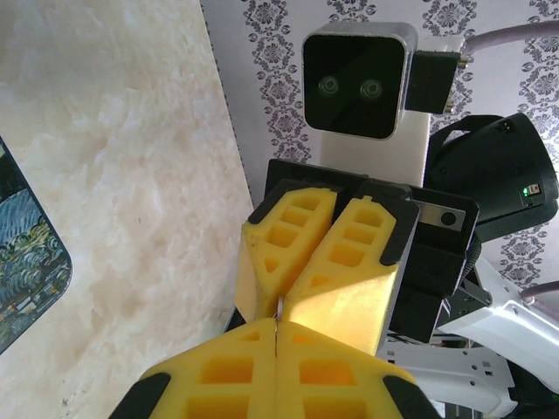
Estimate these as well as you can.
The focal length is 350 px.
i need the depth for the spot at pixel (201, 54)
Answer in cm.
Roughly 47.2 centimeters.
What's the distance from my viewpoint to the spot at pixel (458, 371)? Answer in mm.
Roughly 379 millimeters.
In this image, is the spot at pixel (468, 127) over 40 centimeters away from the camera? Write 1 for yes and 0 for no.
0
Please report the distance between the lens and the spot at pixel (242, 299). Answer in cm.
Roughly 11.6 centimeters.
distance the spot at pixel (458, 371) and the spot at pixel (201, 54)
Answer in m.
Roughly 0.508 meters.
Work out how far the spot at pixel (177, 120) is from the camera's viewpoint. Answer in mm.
Roughly 400 millimeters.
